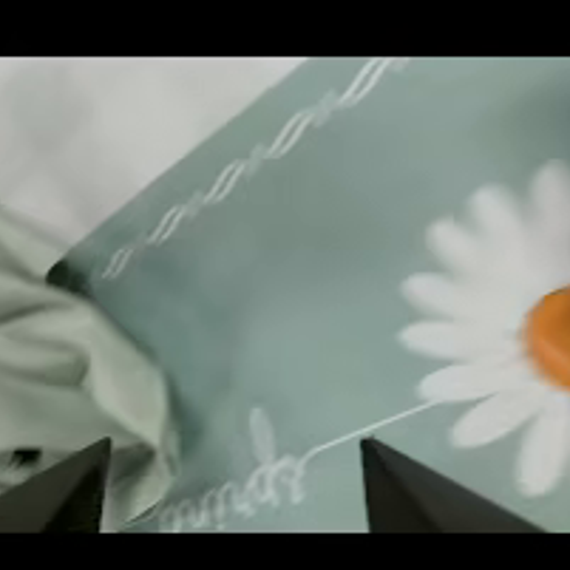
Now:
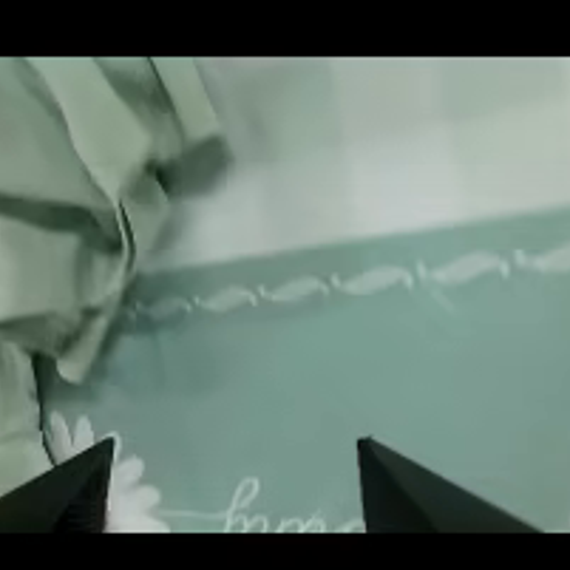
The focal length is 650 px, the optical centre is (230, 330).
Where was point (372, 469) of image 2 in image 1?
on the gripper
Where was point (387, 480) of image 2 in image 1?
on the gripper
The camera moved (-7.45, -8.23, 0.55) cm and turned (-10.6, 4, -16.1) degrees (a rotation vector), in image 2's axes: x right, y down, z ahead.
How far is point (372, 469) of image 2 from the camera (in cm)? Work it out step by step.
In image 1: it moves with the camera, so can't triangulate
Estimated depth ≈ 18.0 cm
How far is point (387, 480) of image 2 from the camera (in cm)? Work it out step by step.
In image 1: it moves with the camera, so can't triangulate
Estimated depth ≈ 16.9 cm
